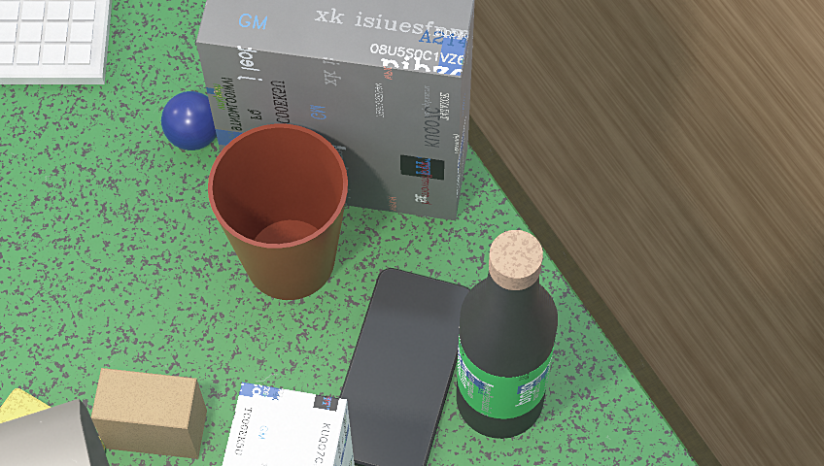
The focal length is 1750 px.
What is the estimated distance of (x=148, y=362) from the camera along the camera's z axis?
120.4cm

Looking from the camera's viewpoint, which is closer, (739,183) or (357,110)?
(357,110)

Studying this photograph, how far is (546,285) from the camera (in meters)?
1.227

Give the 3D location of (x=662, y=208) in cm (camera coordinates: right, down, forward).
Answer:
(27.3, -2.7, 190.5)

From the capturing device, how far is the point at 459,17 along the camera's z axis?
108.6 cm

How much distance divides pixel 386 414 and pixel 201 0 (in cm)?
36.6

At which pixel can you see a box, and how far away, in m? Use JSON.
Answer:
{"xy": [150, 413], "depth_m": 1.122}

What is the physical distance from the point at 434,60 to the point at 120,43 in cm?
33.9

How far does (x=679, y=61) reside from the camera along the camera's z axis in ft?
5.493

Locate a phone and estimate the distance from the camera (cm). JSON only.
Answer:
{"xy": [402, 368], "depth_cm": 119.2}

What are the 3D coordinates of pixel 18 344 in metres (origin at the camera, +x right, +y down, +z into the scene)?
(-0.272, 0.077, 1.210)

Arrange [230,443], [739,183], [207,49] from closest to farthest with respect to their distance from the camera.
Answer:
1. [230,443]
2. [207,49]
3. [739,183]

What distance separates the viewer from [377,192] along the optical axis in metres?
1.228

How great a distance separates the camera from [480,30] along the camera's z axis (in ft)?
7.073

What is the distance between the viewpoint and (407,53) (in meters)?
1.075

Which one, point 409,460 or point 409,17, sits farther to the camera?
point 409,460

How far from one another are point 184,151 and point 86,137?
7.3 centimetres

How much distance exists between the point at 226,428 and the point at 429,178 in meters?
0.219

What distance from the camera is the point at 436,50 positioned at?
107.6cm
